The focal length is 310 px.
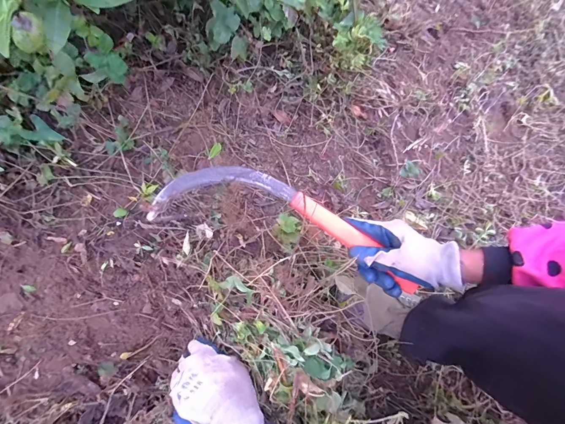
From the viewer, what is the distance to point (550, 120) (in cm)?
74.6

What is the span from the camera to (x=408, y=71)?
0.651 meters

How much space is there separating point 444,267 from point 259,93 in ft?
1.391

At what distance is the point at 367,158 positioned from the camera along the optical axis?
607mm

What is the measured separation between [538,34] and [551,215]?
18.11 inches

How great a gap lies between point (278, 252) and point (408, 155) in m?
0.327

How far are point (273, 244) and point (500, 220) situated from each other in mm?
469

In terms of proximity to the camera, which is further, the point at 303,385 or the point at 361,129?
the point at 361,129

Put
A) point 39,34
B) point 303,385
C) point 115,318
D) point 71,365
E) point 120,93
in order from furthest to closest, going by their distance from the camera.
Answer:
point 120,93
point 115,318
point 71,365
point 303,385
point 39,34

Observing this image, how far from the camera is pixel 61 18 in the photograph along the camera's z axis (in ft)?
0.748

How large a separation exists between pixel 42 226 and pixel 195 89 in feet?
1.032

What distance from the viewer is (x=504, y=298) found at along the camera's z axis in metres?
0.298

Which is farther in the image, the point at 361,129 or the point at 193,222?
the point at 361,129

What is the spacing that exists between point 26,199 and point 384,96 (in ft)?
2.056

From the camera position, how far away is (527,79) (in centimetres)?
76.0

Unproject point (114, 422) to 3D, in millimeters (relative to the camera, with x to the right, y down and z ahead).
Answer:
(-200, 252, 375)

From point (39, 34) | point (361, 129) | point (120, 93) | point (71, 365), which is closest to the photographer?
point (39, 34)

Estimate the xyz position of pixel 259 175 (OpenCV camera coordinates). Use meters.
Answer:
(-0.030, -0.049, 0.417)

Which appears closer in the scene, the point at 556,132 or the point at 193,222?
the point at 193,222

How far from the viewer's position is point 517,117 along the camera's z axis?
73.3 centimetres

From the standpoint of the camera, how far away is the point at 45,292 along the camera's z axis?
1.418ft

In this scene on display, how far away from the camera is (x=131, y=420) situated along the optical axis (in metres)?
0.365

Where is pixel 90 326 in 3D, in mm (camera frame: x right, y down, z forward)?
(-271, 161, 442)
